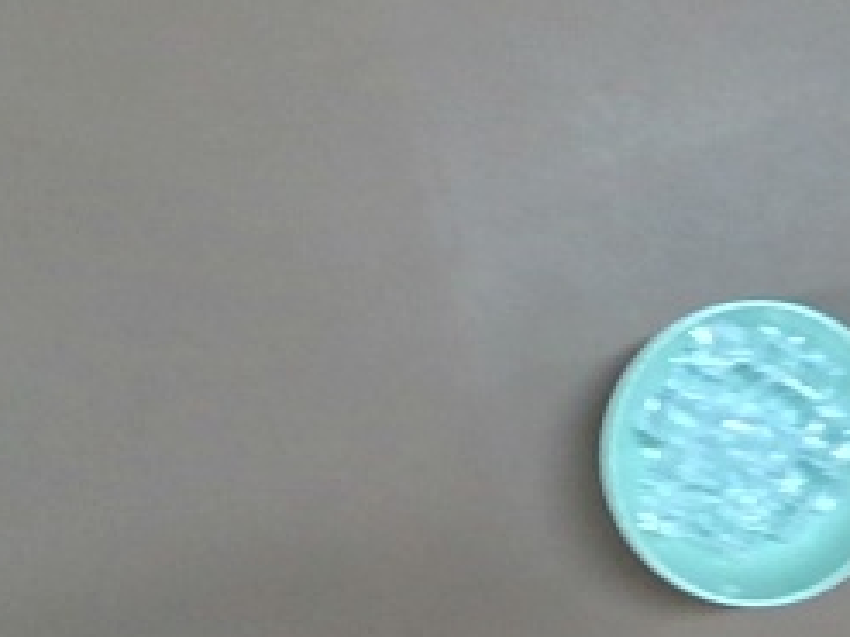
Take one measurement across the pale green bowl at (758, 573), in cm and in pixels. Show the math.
Actual size: about 13.5 cm
Edge pixels: (755, 301), (755, 607)
Size in the image = 607 - 301 = 306 px
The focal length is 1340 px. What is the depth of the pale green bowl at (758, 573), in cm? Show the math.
Depth = focal length * actual size / size in the image = 1340 * 13.5 / 306 = 59.1 cm
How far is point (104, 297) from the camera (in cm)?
60.0
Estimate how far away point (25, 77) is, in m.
0.593
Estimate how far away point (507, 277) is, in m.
0.618
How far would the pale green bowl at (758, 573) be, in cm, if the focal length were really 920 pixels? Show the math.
Depth = focal length * actual size / size in the image = 920 * 13.5 / 306 = 40.6 cm
